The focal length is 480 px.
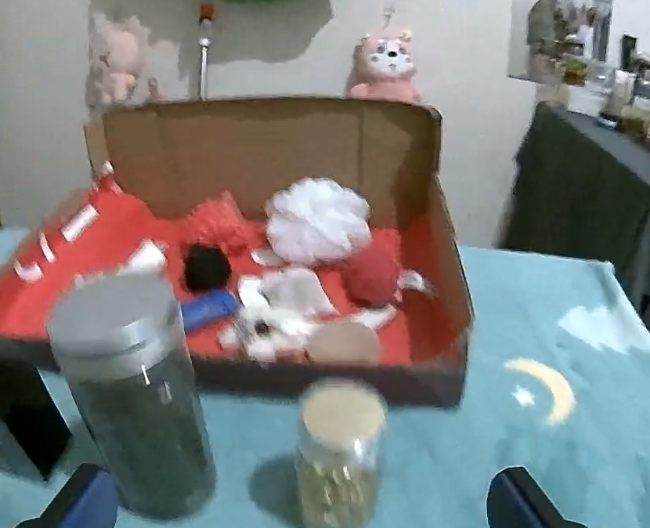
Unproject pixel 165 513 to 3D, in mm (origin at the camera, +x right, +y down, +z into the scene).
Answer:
(-81, 125, 213)

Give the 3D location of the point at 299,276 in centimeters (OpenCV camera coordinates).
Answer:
(-2.0, 1.0, 39.0)

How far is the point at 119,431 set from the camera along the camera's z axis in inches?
7.06

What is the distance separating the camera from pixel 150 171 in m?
0.497

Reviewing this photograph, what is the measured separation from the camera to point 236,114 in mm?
463

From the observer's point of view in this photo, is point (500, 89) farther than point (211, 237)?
Yes

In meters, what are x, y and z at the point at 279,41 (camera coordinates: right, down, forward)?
(-0.113, -0.600, 1.196)

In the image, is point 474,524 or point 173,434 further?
point 474,524

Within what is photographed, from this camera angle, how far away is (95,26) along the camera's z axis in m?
1.190

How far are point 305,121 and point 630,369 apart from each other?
0.366 metres

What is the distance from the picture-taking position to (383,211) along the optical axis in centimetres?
49.7

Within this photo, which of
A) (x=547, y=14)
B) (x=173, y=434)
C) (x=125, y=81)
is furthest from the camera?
(x=125, y=81)

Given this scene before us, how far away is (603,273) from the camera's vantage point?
44.0 centimetres

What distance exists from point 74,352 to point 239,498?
0.129m

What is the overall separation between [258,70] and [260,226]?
89.0 centimetres

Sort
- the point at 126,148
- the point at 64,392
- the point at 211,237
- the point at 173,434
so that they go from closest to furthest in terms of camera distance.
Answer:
the point at 173,434 < the point at 64,392 < the point at 211,237 < the point at 126,148

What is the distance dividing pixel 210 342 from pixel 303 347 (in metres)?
0.069

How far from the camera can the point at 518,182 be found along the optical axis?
131.9cm

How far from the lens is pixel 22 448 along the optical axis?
8.23 inches

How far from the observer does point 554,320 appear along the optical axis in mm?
382

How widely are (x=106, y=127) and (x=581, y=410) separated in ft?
1.697

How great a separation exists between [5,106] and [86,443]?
1.564 metres

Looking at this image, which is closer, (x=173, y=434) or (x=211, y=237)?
(x=173, y=434)
